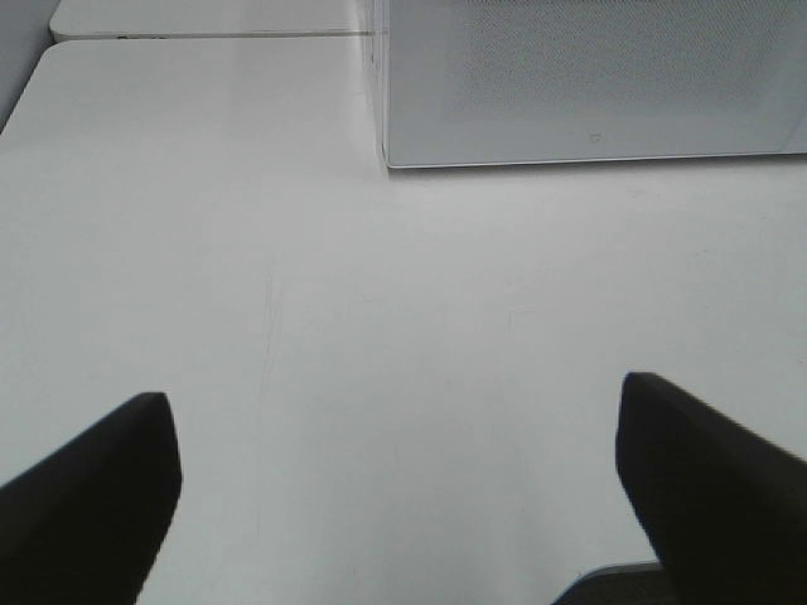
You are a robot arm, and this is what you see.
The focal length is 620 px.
- Camera distance of the microwave seen at (593,82)? Don't use digits.
- forty-nine centimetres
- Left or right of the claw is the microwave seen at (593,82)?
- right
